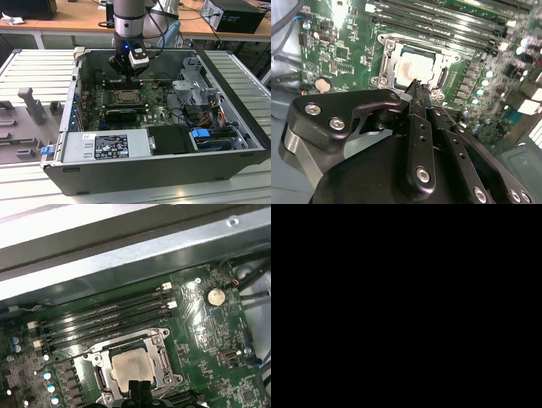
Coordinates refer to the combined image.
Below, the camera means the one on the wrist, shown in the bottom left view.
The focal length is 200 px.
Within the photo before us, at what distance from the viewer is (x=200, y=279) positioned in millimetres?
232

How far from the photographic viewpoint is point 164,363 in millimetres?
222

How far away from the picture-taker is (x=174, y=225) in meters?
0.080

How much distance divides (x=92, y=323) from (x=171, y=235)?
162mm

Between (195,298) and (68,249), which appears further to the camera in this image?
(195,298)

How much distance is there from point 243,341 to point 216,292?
0.221 ft

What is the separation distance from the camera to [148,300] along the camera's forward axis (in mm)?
226

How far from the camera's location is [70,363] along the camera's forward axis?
0.215 meters

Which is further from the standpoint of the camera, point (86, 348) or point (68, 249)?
point (86, 348)

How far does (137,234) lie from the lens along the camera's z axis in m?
0.079

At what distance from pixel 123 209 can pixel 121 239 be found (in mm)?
199

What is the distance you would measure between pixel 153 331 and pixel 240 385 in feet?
0.400

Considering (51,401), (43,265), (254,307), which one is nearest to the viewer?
(43,265)

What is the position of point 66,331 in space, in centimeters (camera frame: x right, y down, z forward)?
(-7.7, 2.8, 21.9)

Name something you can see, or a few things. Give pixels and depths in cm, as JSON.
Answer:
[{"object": "cpu cover", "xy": [161, 359], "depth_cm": 22.2}, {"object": "green motherboard", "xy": [205, 335], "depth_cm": 23.3}]

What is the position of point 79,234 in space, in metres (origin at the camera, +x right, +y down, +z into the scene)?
(-0.021, -0.027, 0.076)

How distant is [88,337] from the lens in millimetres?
222

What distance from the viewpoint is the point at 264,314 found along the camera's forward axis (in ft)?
0.832
